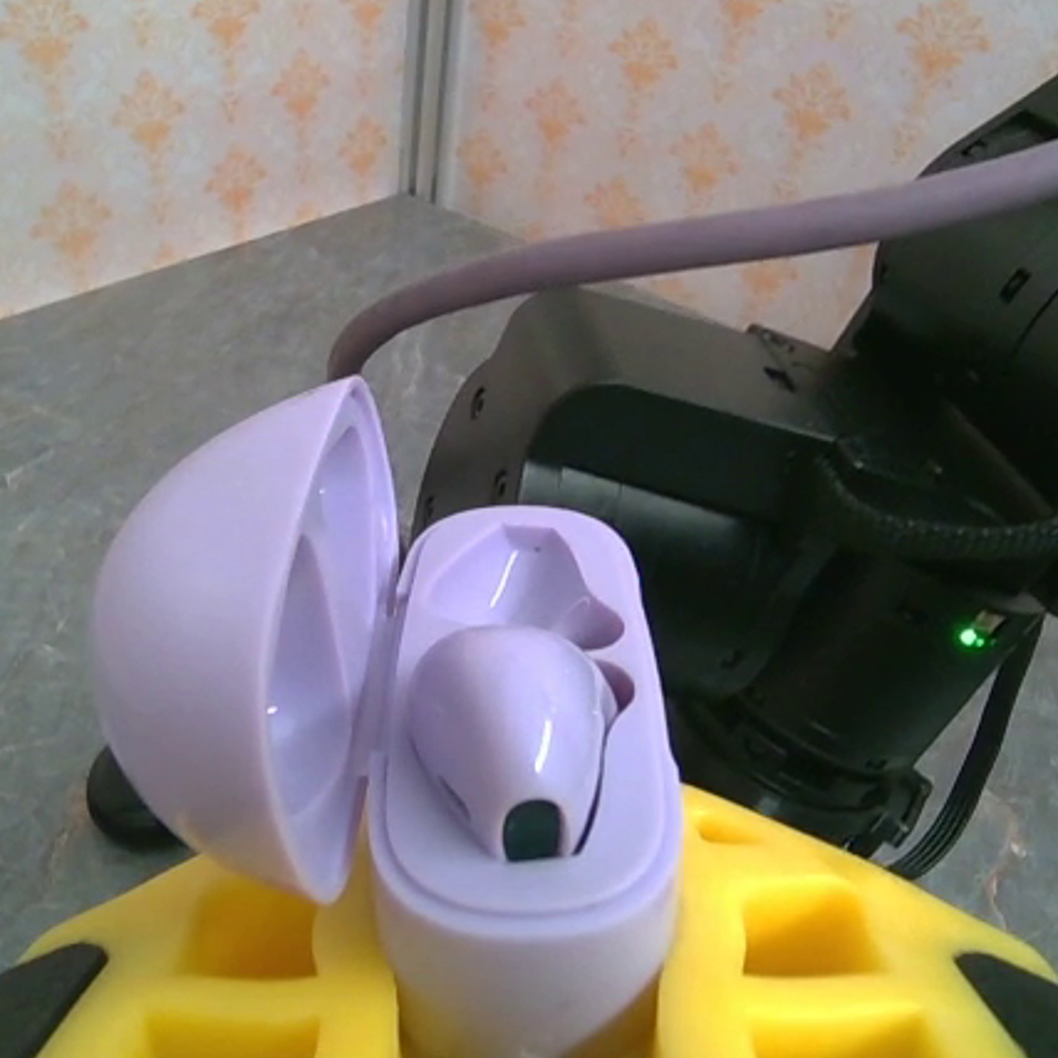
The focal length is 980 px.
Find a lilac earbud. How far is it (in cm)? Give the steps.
Pixel: (511, 707)
Edges: (512, 628), (512, 861)
Apparent size = 861 - 628 = 233 px
Real size ≈ 1.4 cm
Distance from the camera = focal length · real size / apparent size = 980 · 1.4 / 233 = 5.9 cm
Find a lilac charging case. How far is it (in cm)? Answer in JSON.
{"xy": [263, 628], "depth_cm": 5.3}
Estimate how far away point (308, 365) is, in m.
0.616
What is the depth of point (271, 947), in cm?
7.1
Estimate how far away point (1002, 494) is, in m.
0.168
